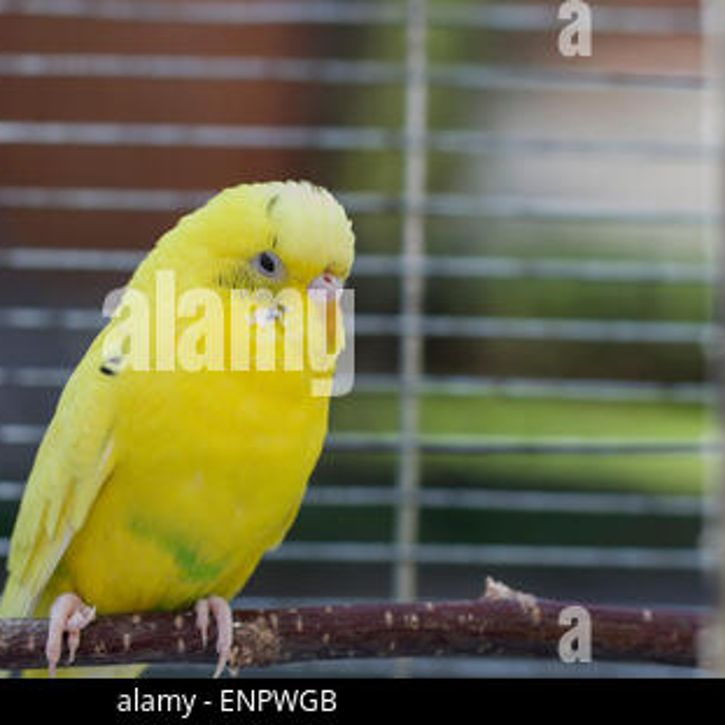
the yellow budgie, width
Roughly is fine. 5 cm
